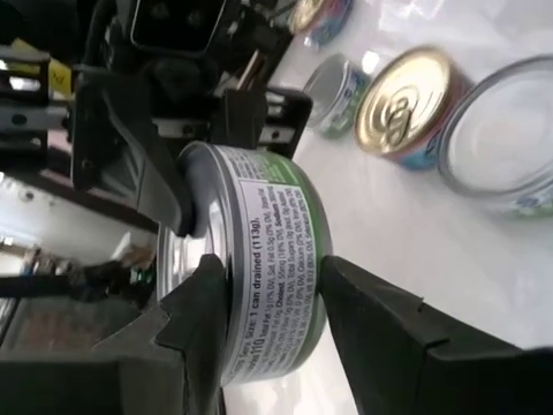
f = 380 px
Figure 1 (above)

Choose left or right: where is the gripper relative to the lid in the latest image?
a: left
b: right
a
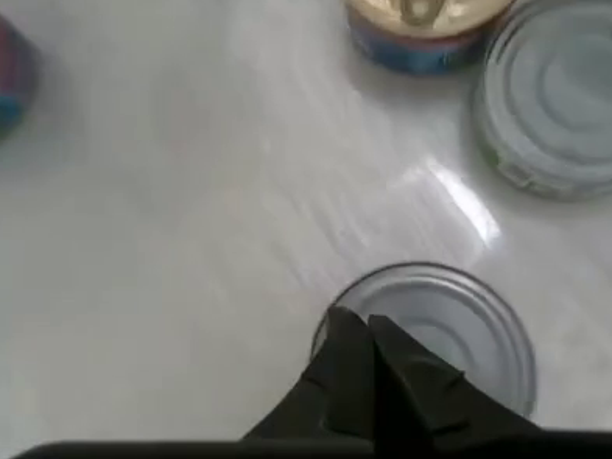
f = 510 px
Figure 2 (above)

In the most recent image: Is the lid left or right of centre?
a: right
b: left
a
